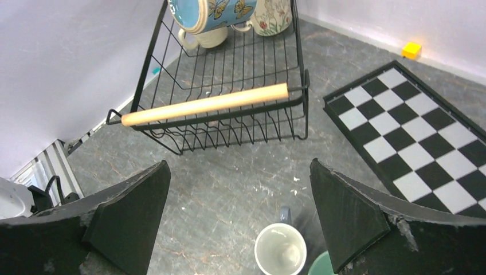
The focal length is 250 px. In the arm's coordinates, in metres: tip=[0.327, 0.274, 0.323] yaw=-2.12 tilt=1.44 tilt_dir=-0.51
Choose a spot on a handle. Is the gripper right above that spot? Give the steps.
Handle: pixel (275, 91)
Where the gripper would land: (286, 236)
Error right in the image ≈ 0.017 m (measured parallel to the ground, though from here the point appears left of the landing spot)
Error up in the image ≈ 0.147 m
Image right, in the arm's axes = (cos(yaw), sin(yaw)) = (cos(-2.12), sin(-2.12)) = (-0.522, -0.853)
Image up, in the arm's axes = (-sin(yaw), cos(yaw)) = (0.853, -0.522)
Move = error right × image right + error up × image up = 0.017 × (-0.522, -0.853) + 0.147 × (0.853, -0.522) = (0.117, -0.091) m
New position = tip + move = (0.327, 0.274) + (0.117, -0.091) = (0.444, 0.183) m
Length of the move = √(0.117² + (-0.091)²) = 0.148 m
Lined up (within 0.02 m)? 0.148 ≥ 0.02, so no
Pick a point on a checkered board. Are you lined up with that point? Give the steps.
Checkered board: pixel (417, 141)
Where the gripper would land: (286, 236)
Error right in the image ≈ 0.217 m
Error up in the image ≈ 0.135 m
Image right, in the arm's axes = (cos(yaw), sin(yaw)) = (cos(-2.12), sin(-2.12)) = (-0.522, -0.853)
Image up, in the arm's axes = (-sin(yaw), cos(yaw)) = (0.853, -0.522)
Move = error right × image right + error up × image up = 0.217 × (-0.522, -0.853) + 0.135 × (0.853, -0.522) = (0.002, -0.256) m
New position = tip + move = (0.327, 0.274) + (0.002, -0.256) = (0.329, 0.018) m
Length of the move = √(0.002² + (-0.256)²) = 0.256 m
Lined up (within 0.02 m)? 0.256 ≥ 0.02, so no
